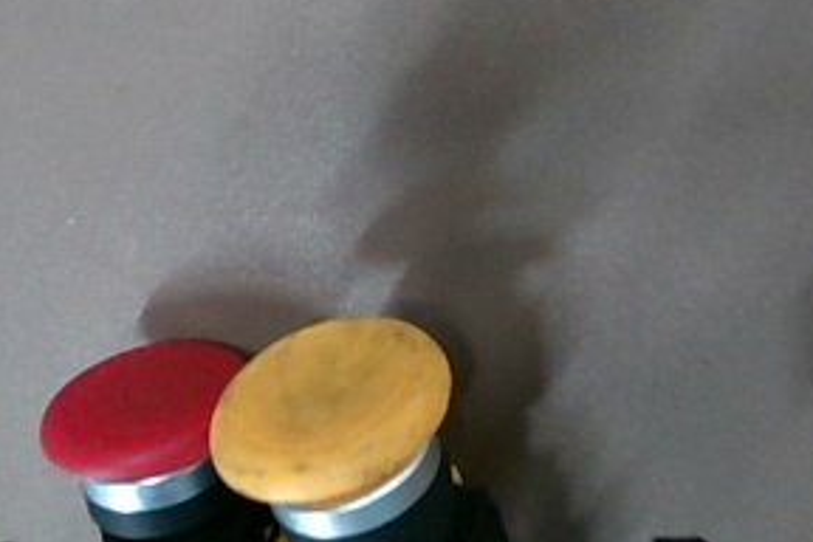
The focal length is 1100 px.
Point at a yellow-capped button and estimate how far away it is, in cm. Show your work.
Position in the image: (337, 402)
Edges: (219, 468), (444, 355)
Apparent size = √((444 − 219)² + (468 − 355)²) = 252 px
Actual size ≈ 3.9 cm
Distance from the camera = focal length × actual size ÷ apparent size = 1100 × 3.9 ÷ 252 = 17.0 cm
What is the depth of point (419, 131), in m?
0.19
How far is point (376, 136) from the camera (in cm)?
19.0
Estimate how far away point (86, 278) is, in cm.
21.9
